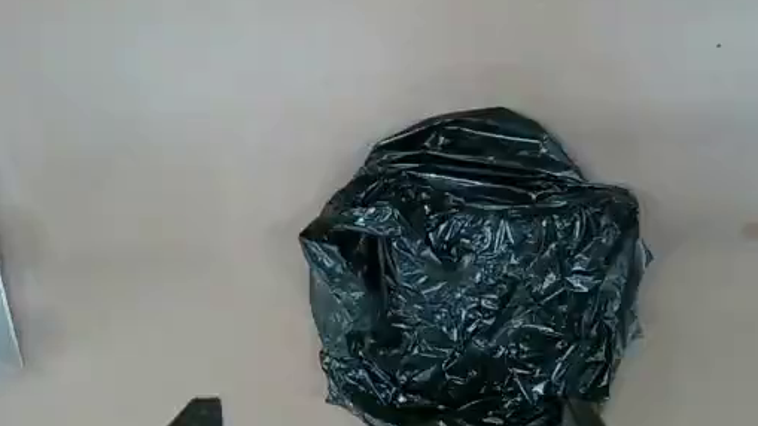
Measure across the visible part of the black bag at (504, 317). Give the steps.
Actual span ≈ 33.0 cm
Edge pixels: (341, 191), (606, 396)
Span in the image = √((606 - 341)² + (396 - 191)²) = 335 px
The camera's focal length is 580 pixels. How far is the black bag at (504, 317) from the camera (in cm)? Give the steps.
Distance = focal length × actual span / span in the image = 580 × 33.0 / 335 = 57.1 cm
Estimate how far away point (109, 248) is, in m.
0.612
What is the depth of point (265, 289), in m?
0.615
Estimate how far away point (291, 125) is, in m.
0.576
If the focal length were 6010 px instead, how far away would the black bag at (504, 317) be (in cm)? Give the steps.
Distance = focal length × actual span / span in the image = 6010 × 33.0 / 335 = 592.0 cm
